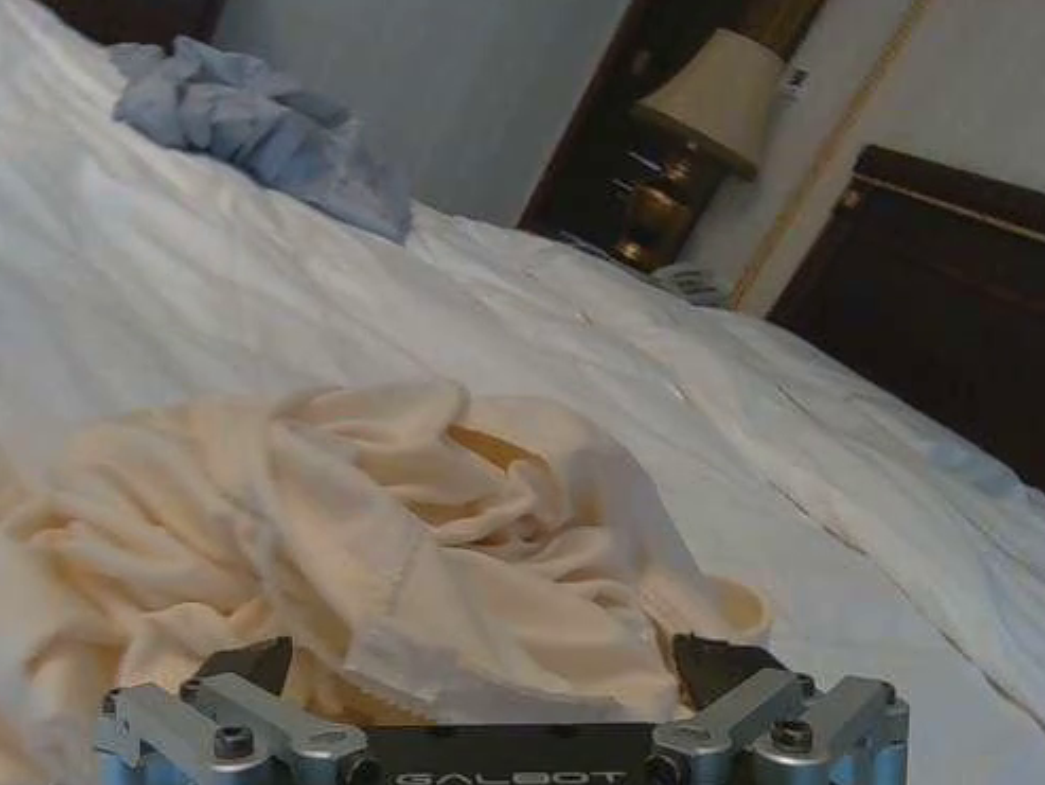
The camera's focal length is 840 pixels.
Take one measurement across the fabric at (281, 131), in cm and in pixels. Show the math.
Physical size ~ 53.4 cm
Edges: (112, 60), (405, 184)
Size in the image = sqrt((405 - 112)**2 + (184 - 60)**2) = 318 px
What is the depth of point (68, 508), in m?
0.27
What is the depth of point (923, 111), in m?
2.17
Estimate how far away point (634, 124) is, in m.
3.61
